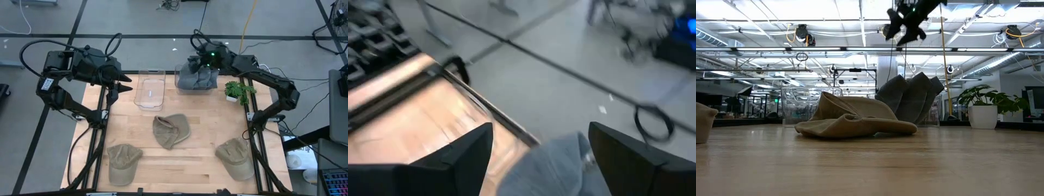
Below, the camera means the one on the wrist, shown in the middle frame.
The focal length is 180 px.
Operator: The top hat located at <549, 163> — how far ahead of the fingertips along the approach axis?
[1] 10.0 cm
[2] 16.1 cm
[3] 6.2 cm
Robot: [1]
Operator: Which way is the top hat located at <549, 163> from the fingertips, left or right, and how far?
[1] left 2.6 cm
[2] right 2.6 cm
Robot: [2]
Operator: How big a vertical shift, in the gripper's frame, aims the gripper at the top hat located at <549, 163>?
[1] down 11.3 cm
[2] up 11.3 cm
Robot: [1]
